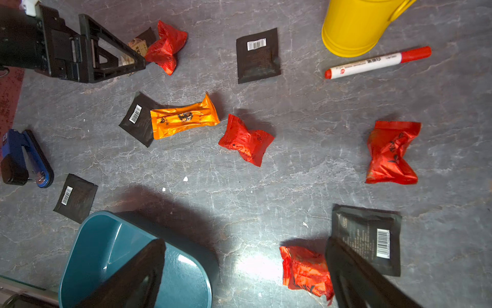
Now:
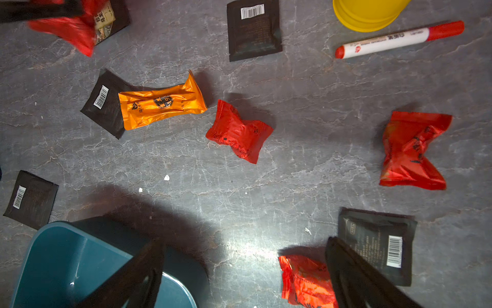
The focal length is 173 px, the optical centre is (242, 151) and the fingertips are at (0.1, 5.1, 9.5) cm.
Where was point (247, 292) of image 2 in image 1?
[252, 280]
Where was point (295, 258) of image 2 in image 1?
[294, 248]
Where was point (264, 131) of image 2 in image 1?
[266, 138]
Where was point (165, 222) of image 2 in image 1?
[183, 217]
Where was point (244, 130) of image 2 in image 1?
[249, 137]
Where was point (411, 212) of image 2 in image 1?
[397, 208]
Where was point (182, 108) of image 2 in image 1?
[199, 121]
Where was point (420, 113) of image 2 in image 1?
[397, 122]
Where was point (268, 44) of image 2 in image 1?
[269, 69]
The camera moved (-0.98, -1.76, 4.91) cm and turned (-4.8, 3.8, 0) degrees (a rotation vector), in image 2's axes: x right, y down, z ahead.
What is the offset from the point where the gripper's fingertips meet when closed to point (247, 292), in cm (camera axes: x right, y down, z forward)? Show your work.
Same point in image 1: (252, 280)
Lens distortion: small
Without the rotation = (252, 280) rotated by (4.8, -3.8, 0) degrees = (240, 259)
Shift in y = 259 - 292 = -33 px
Pixels from centre = 259 - 151 = 108 px
Depth = (focal length * move down - pixels from centre * move ahead) / shift = (173 * (-1.76) - 108 * 4.91) / (-33) = (-304.48 - 530.28) / (-33) = -834.76 / (-33) = 25.3 cm
Right of the camera: about 0.7 cm
Down from the camera: about 19.3 cm
Offset = (right, down, depth) - fingertips = (0.7, 19.3, 25.3) - (0.1, 5.1, 9.5) = (0.6, 14.2, 15.8) cm
If I closed now, would that point be between the fingertips? no
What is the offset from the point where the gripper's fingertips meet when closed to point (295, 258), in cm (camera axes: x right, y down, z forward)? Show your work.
Same point in image 1: (294, 248)
Lens distortion: small
Without the rotation = (294, 248) rotated by (4.8, -3.8, 0) degrees = (280, 228)
Shift in y = 228 - 258 = -30 px
Pixels from centre = 228 - 151 = 77 px
Depth = (focal length * move down - pixels from centre * move ahead) / shift = (173 * (-1.76) - 77 * 4.91) / (-30) = (-304.48 - 378.07) / (-30) = -682.55 / (-30) = 22.8 cm
Right of the camera: about 7.0 cm
Down from the camera: about 13.2 cm
Offset = (right, down, depth) - fingertips = (7.0, 13.2, 22.8) - (0.1, 5.1, 9.5) = (6.9, 8.1, 13.3) cm
If I closed now, would that point be between the fingertips? no
